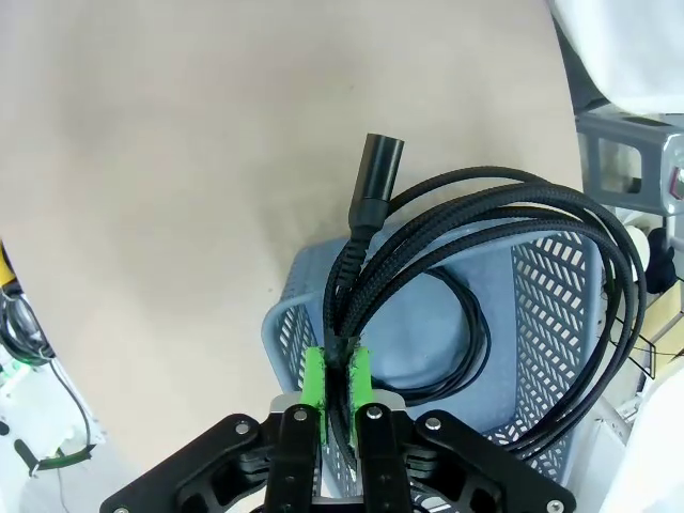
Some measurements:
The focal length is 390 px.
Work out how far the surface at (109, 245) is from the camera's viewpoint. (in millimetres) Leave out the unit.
315
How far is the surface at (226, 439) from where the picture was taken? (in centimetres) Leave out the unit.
9.1
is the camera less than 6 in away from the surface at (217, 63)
No.
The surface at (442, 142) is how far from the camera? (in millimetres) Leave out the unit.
308
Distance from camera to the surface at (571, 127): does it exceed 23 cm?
Yes.
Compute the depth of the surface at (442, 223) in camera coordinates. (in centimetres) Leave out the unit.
12.8
